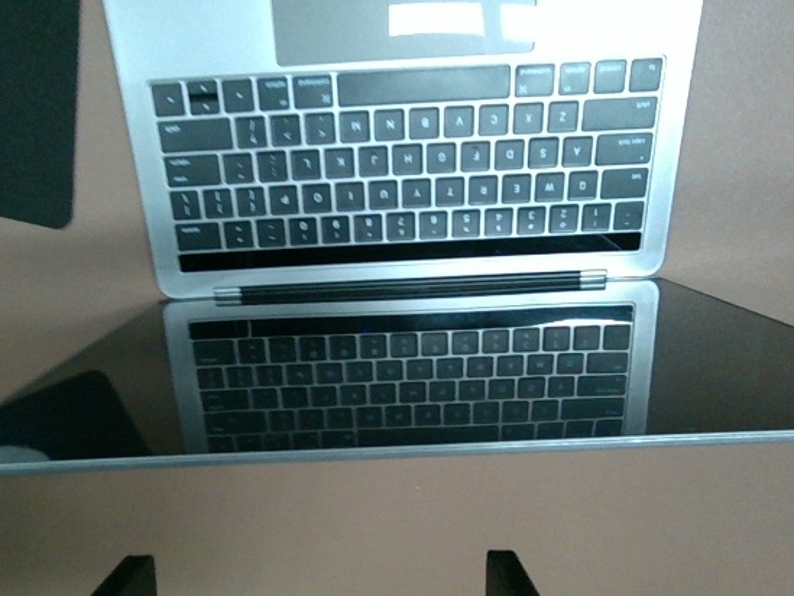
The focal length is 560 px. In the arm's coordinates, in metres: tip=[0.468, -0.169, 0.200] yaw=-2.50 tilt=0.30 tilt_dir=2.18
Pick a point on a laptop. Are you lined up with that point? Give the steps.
Laptop: at (336, 151)
Where the gripper would land: (344, 329)
Offset right in the image ≈ -0.001 m
Offset up in the image ≈ 0.106 m
Image right, in the arm's axes = (cos(yaw), sin(yaw)) = (cos(-2.50), sin(-2.50)) = (-0.801, -0.598)
Image up, in the arm's axes = (-sin(yaw), cos(yaw)) = (0.598, -0.801)
Move = offset right × image right + offset up × image up = -0.001 × (-0.801, -0.598) + 0.106 × (0.598, -0.801) = (0.064, -0.084) m
Target = tip + move = (0.468, -0.169) + (0.064, -0.084) = (0.532, -0.253) m
Distance to move = √(0.064² + (-0.084)²) = 0.106 m
Lined up (within 0.02 m)? 0.106 ≥ 0.02, so no
